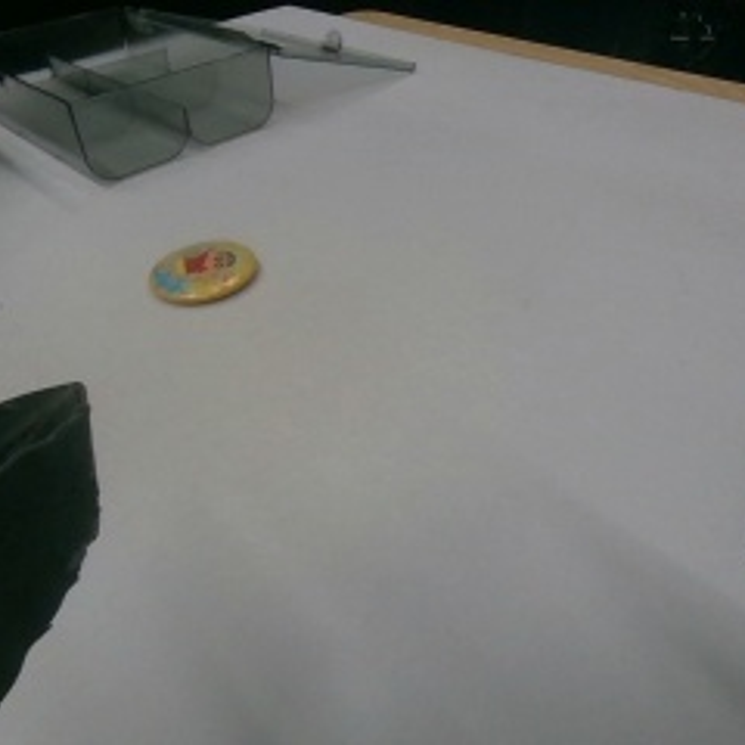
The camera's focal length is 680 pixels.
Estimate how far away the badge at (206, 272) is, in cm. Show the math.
Real span ≈ 4.5 cm
Edges: (149, 282), (260, 264)
Span in pixels = √((260 − 149)² + (282 − 264)²) = 112 px
Depth = focal length × real span ÷ span in pixels = 680 × 4.5 ÷ 112 = 27.3 cm
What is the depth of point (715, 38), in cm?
124.1
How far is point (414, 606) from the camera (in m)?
0.161
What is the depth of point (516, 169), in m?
0.340
